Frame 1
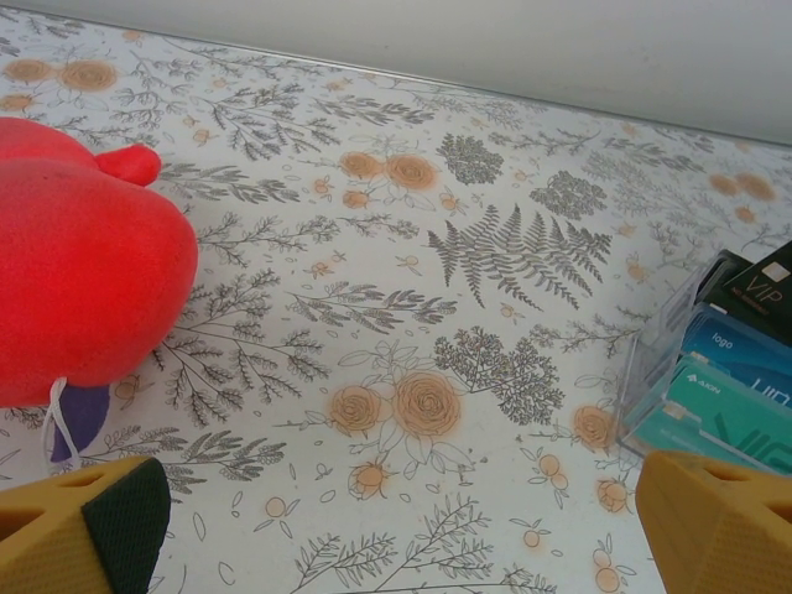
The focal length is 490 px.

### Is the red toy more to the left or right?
Left

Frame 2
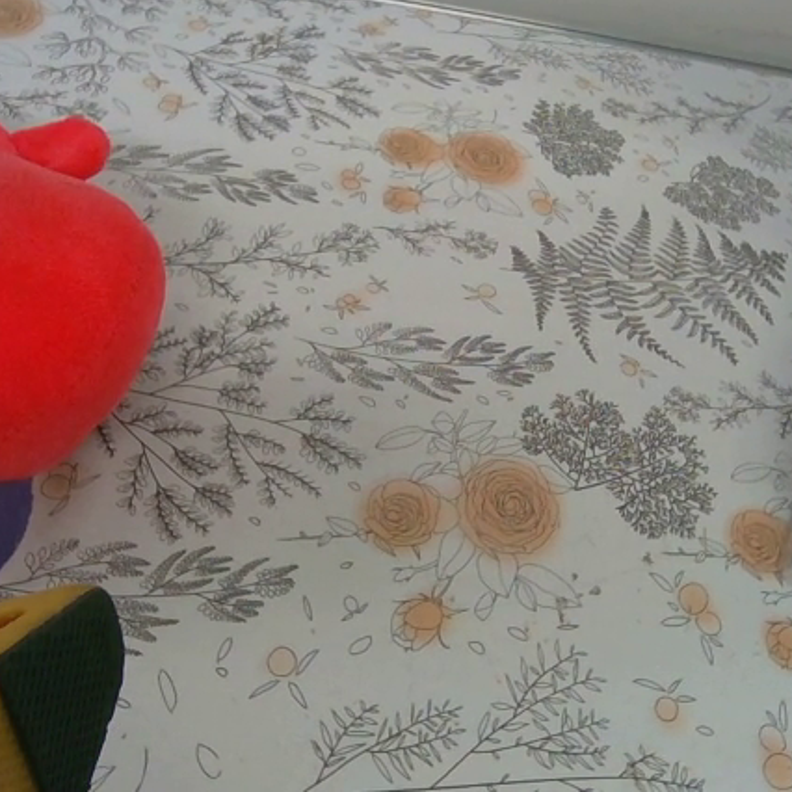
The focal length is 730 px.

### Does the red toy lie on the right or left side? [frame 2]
Left

